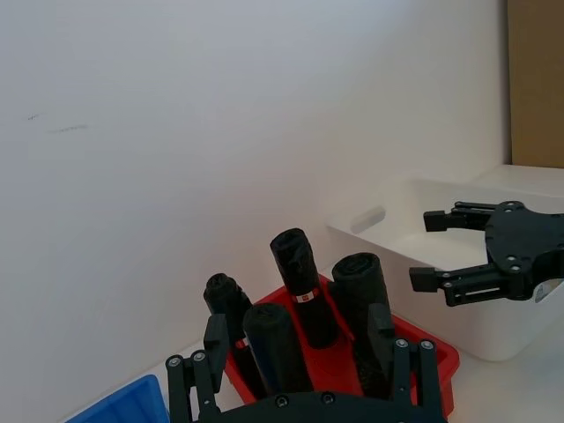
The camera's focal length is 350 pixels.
<question>How far does the spot at column 293, row 105 lie from the point of view of this shot?
A: 90.0 centimetres B: 33.1 centimetres C: 54.6 centimetres D: 148.3 centimetres</question>
<answer>C</answer>
<question>In the actual world, the spot at column 293, row 105 is how far from the spot at column 33, row 192?
A: 157.0 centimetres B: 36.8 centimetres C: 96.8 centimetres D: 59.7 centimetres</question>
<answer>B</answer>
<question>The spot at column 347, row 261 is how far from the camera?
A: 120.2 centimetres B: 33.2 centimetres C: 63.2 centimetres</question>
<answer>B</answer>
<question>At what distance from the camera does the spot at column 419, row 49 appear?
A: 39.6 centimetres B: 24.2 centimetres C: 64.7 centimetres</question>
<answer>C</answer>
<question>Camera distance of the spot at column 156, row 286?
A: 49.4 centimetres B: 87.4 centimetres</question>
<answer>A</answer>
<question>Report the point-to-point distance between the spot at column 419, row 49 and the spot at column 145, row 101.
A: 107.3 centimetres B: 50.2 centimetres C: 229.0 centimetres</question>
<answer>B</answer>
<question>Tell me if the spot at column 145, row 101 is nearer to the camera than 100 centimetres.
A: No B: Yes</question>
<answer>B</answer>
